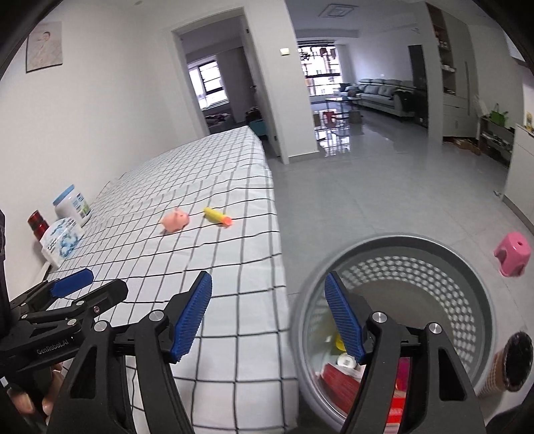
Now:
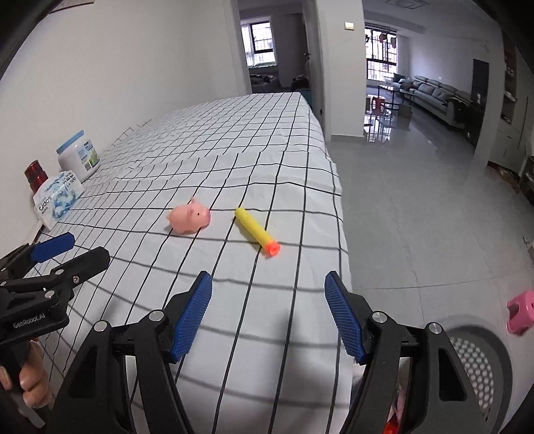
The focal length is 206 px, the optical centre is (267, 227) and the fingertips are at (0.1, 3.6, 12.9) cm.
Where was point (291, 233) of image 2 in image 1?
[239, 213]
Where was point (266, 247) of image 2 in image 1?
[225, 222]
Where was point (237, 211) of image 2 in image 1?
[206, 210]
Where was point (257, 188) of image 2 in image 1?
[216, 196]
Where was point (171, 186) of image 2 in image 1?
[159, 210]
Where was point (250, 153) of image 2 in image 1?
[210, 178]
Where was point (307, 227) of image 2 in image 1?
[249, 208]
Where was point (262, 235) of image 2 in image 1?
[222, 218]
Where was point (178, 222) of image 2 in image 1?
[169, 224]
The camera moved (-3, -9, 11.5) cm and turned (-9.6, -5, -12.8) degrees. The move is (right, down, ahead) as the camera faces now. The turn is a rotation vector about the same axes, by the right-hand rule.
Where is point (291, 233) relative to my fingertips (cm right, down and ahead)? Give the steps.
Same point in image 1: (239, 213)
Lens distortion: small
Corrected for the turn = (239, 213) rotated by (9.6, 5, 12.8) degrees = (264, 174)
Parallax in y = 174 - 233 = -59 px
Pixels from centre = 174 - 227 = -53 px
Depth = (focal length × move down - pixels from centre × move ahead) / parallax = (206 × (-9) - (-53) × 11.5) / (-59) = (-1854 - (-609.5)) / (-59) = -1244.5 / (-59) = 21.1 cm
Right of the camera = (x - centre x) × depth / focal length = (291 - 267) × 21.1 / 206 = 2.5 cm
Down from the camera = (y - centre y) × depth / focal length = (233 - 227) × 21.1 / 206 = 0.6 cm
From the fingertips = (right, down, depth) - fingertips = (2.5, 0.6, 21.1) - (0.1, 3.6, 12.9) = (2.4, -3.0, 8.2) cm
Would closing now pinch that exact spot? no
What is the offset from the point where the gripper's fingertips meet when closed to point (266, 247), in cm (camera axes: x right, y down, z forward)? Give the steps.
Same point in image 1: (225, 222)
Lens distortion: small
Corrected for the turn = (225, 222) rotated by (9.6, 5, 12.8) degrees = (249, 180)
Parallax in y = 180 - 247 = -67 px
Pixels from centre = 180 - 227 = -47 px
Depth = (focal length × move down - pixels from centre × move ahead) / parallax = (206 × (-9) - (-47) × 11.5) / (-67) = (-1854 - (-540.5)) / (-67) = -1313.5 / (-67) = 19.6 cm
Right of the camera = (x - centre x) × depth / focal length = (266 - 267) × 19.6 / 206 = -0.1 cm
Down from the camera = (y - centre y) × depth / focal length = (247 - 227) × 19.6 / 206 = 1.9 cm
From the fingertips = (right, down, depth) - fingertips = (-0.1, 1.9, 19.6) - (0.1, 3.6, 12.9) = (-0.2, -1.7, 6.7) cm
Would closing now pinch that exact spot? no
